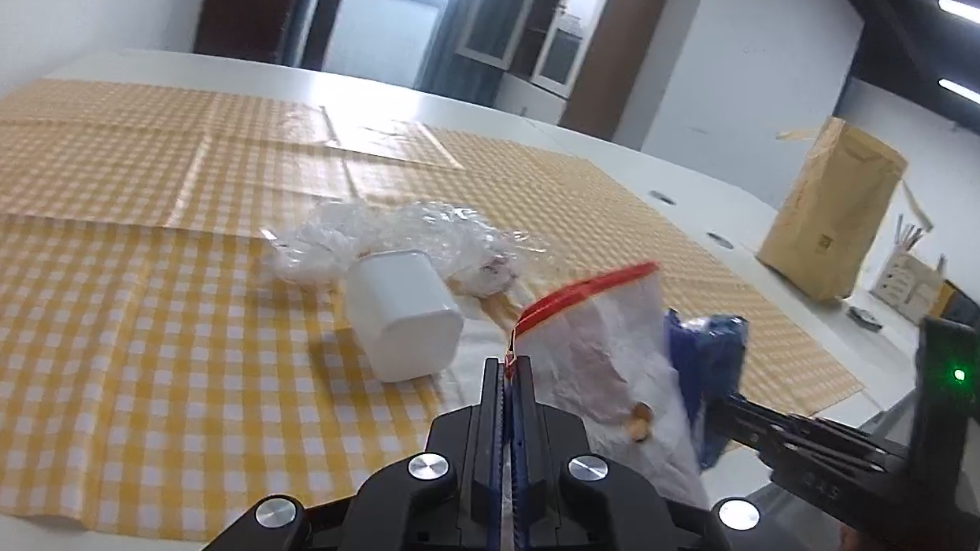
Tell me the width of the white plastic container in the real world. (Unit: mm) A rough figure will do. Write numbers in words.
sixty-four millimetres
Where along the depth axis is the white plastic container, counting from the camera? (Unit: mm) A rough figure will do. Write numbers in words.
two hundred sixty-five millimetres
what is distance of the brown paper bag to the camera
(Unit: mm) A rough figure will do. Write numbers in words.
seven hundred sixty-two millimetres
